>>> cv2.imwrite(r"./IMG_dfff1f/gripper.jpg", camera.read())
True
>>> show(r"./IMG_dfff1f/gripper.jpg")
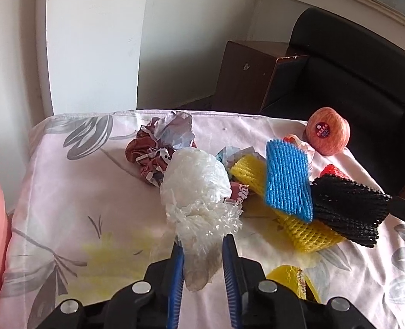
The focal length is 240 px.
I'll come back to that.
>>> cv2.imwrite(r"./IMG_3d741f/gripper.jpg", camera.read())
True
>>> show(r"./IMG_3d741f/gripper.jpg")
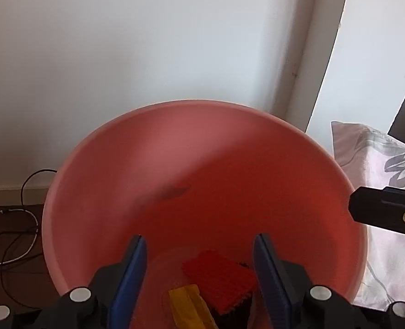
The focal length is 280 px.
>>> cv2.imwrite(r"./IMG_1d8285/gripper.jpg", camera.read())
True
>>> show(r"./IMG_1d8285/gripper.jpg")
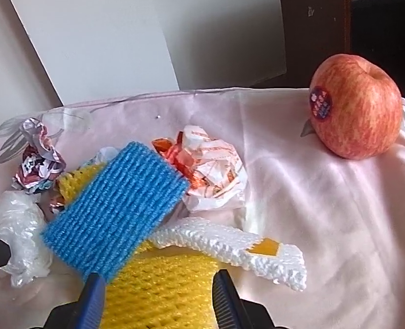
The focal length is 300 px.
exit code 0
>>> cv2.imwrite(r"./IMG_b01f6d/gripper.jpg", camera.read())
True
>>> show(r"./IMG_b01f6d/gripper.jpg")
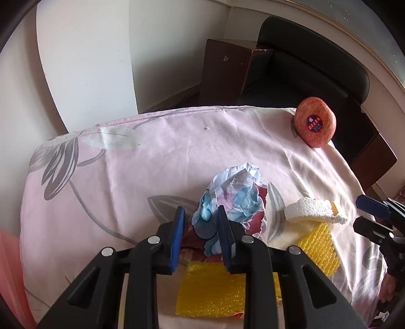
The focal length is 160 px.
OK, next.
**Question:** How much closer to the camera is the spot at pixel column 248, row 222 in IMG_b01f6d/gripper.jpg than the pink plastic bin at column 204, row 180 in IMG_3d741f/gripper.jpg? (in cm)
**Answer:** 19.0

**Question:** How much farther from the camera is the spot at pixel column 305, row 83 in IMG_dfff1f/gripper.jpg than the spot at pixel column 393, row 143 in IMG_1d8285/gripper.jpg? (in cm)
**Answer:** 78.1

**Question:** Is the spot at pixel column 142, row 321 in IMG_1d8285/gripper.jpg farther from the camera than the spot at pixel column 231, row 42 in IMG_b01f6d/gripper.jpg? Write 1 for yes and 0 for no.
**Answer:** 0

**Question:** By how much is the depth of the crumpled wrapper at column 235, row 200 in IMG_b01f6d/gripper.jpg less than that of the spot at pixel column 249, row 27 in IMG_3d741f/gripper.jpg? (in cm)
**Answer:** 39.7

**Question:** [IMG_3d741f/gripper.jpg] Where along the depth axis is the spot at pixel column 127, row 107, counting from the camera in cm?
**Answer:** 61.0

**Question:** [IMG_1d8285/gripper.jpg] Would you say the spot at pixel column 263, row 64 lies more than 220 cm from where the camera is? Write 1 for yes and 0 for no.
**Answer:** 0

